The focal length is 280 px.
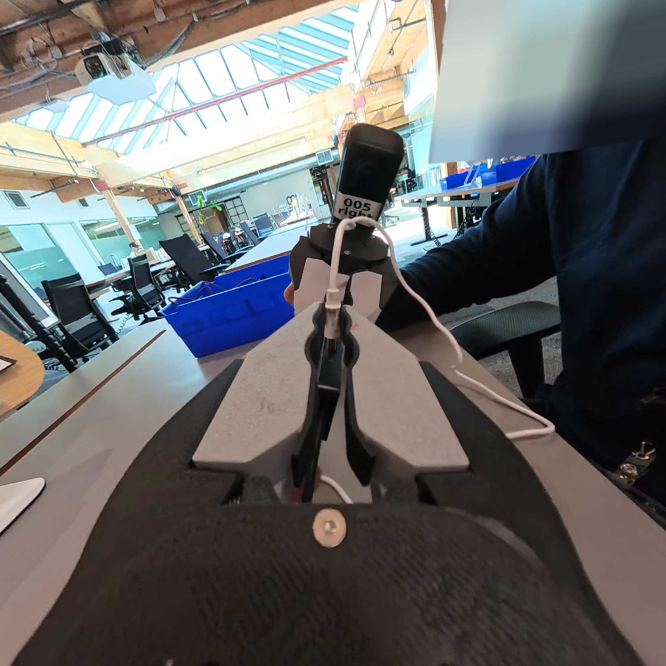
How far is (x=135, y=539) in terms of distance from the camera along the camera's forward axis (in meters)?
0.051

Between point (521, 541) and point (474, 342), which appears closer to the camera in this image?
point (521, 541)

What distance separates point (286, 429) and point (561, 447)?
207 millimetres

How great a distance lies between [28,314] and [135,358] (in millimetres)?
381

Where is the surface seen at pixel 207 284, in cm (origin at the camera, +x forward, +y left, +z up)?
(63.5, 28.4, 10.9)

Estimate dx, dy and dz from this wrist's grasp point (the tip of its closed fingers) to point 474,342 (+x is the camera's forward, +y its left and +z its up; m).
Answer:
(0.275, -0.217, -0.029)

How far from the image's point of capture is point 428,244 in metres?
3.944

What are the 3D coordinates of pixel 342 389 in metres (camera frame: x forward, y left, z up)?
(0.306, -0.010, -0.062)

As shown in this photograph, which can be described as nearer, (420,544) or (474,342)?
(420,544)

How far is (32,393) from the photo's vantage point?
28.4cm

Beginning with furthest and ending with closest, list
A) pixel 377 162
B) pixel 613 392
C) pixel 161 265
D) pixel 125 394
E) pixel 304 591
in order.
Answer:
1. pixel 161 265
2. pixel 125 394
3. pixel 613 392
4. pixel 377 162
5. pixel 304 591

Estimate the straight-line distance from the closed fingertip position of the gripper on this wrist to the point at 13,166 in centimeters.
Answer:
743.8

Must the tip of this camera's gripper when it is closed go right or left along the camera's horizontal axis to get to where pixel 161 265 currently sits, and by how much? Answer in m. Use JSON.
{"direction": "left", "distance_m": 2.646}

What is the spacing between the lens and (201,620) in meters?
0.040

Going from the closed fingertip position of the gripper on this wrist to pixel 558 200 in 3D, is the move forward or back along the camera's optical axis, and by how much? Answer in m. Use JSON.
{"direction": "forward", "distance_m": 0.129}

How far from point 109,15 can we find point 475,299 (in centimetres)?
511.4

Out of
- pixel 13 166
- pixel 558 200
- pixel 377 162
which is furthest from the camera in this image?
pixel 13 166

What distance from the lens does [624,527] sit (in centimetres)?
14.2

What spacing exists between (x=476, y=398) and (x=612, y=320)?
0.444ft

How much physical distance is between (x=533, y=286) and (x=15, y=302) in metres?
1.111

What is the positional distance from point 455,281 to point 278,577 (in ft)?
1.352

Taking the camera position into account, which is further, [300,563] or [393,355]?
[393,355]

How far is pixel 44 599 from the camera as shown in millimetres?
192

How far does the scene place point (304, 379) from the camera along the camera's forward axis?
8.7 cm

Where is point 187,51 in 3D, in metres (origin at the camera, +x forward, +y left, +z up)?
(3.312, 1.725, 3.336)

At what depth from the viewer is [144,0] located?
9.965 feet

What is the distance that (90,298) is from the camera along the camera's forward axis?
8.879 ft
